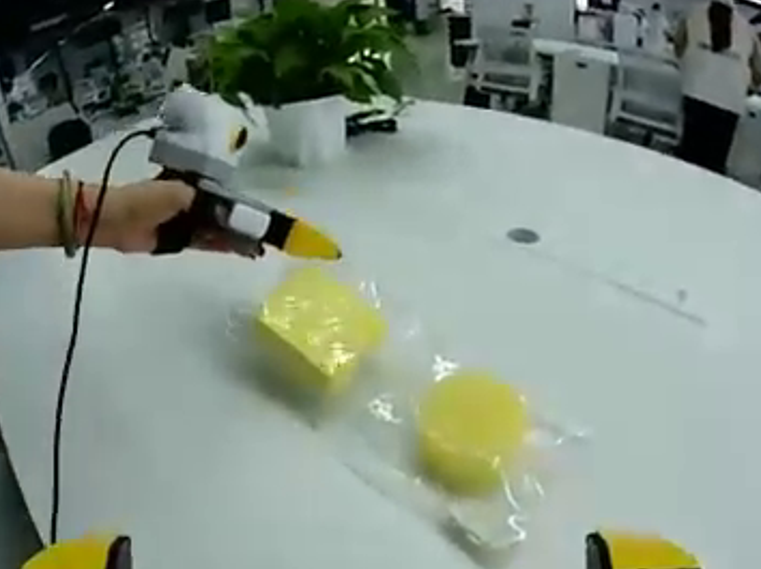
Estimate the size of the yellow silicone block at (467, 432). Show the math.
True size ≈ 8.4 cm
Opposite edges: (441, 485), (494, 379)
Size in the image = √((494 − 441)² + (485 − 379)²) = 119 px
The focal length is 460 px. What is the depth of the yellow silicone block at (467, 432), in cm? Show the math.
Depth = focal length × true size ÷ size in the image = 460 × 8.4 ÷ 119 = 32.5 cm
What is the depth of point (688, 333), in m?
0.379
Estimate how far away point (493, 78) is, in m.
2.844
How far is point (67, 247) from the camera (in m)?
0.325
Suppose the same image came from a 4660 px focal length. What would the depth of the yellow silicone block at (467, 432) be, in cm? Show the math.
Depth = focal length × true size ÷ size in the image = 4660 × 8.4 ÷ 119 = 328.9 cm
